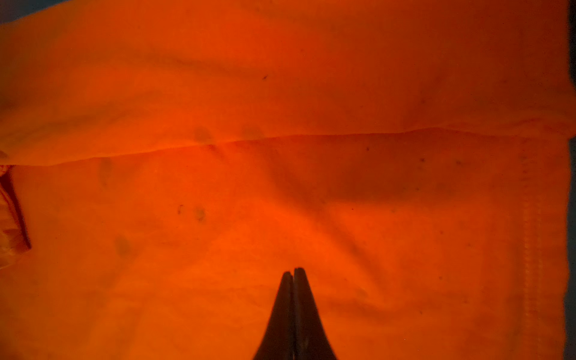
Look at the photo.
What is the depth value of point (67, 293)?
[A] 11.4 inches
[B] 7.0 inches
[B] 7.0 inches
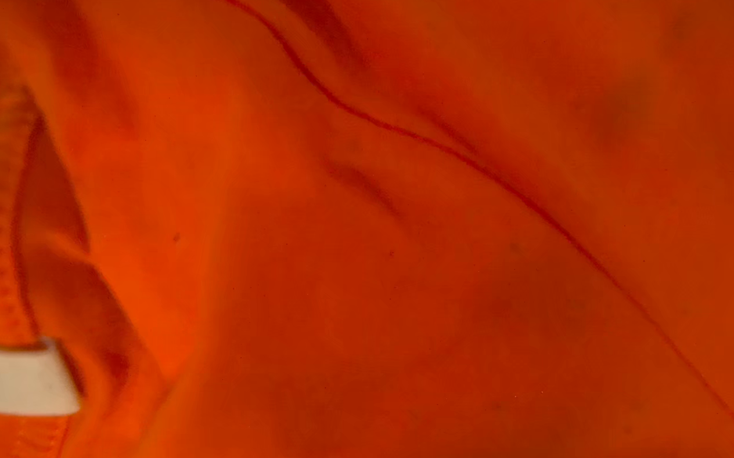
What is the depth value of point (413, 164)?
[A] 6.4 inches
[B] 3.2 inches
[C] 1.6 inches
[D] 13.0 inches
[B] 3.2 inches
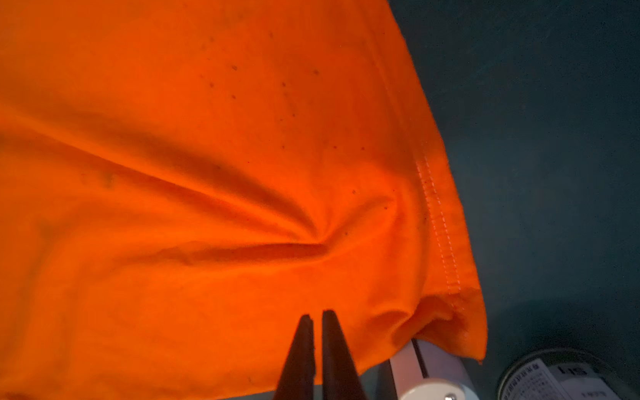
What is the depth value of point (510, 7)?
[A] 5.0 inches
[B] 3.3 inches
[A] 5.0 inches
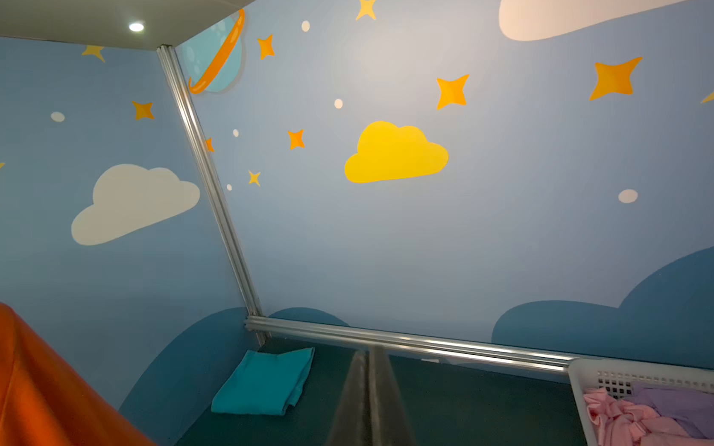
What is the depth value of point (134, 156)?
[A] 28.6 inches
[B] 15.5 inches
[A] 28.6 inches
